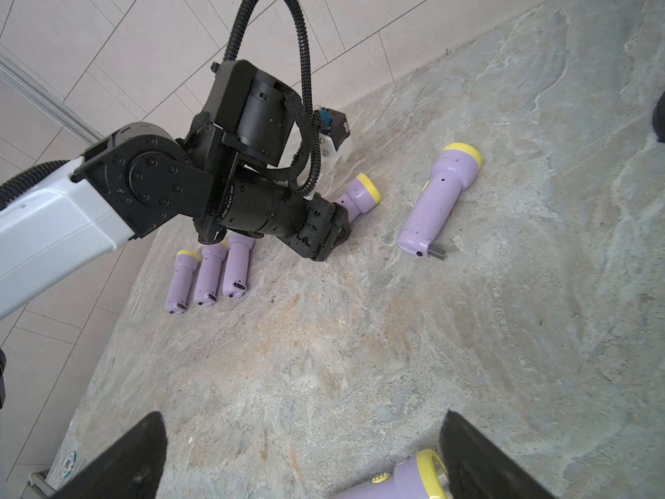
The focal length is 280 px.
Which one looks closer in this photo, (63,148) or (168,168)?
(168,168)

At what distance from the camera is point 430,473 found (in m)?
0.20

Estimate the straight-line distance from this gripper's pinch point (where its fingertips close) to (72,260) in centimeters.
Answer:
20.2

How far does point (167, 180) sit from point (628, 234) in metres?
0.37

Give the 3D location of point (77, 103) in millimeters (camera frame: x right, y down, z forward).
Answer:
(-634, -338, 637)

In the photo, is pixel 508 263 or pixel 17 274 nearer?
pixel 17 274

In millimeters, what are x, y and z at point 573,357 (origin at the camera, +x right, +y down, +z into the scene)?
(183, 79, 236)

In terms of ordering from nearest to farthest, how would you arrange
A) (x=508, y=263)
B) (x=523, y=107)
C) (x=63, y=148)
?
(x=508, y=263), (x=523, y=107), (x=63, y=148)

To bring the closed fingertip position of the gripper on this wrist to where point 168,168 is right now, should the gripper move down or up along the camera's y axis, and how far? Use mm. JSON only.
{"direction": "up", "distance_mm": 112}

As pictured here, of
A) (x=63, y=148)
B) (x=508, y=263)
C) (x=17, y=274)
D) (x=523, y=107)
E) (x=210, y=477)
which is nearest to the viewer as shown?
(x=17, y=274)

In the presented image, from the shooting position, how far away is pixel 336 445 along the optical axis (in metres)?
0.28

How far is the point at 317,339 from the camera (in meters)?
0.35

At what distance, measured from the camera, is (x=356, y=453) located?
0.27m

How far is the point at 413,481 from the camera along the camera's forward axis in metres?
0.20

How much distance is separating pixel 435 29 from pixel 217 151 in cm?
46.0

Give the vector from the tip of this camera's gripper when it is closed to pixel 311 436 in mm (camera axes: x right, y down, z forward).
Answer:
(-13, 132, 200)

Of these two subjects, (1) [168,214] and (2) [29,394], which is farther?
(2) [29,394]

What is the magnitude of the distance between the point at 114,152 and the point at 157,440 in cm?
17.9

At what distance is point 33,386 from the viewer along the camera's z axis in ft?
1.77

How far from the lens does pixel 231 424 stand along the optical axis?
341 millimetres

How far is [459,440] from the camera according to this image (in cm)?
8.4

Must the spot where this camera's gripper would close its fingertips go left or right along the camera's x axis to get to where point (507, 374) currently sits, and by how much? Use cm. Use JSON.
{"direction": "right", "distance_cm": 15.4}

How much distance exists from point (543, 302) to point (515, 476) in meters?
0.24

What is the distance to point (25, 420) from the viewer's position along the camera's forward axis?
516mm

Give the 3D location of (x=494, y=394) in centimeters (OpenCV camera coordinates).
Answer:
(13.2, 11.3, 24.4)

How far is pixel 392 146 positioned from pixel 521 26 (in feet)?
0.74

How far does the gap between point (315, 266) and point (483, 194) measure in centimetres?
22.1
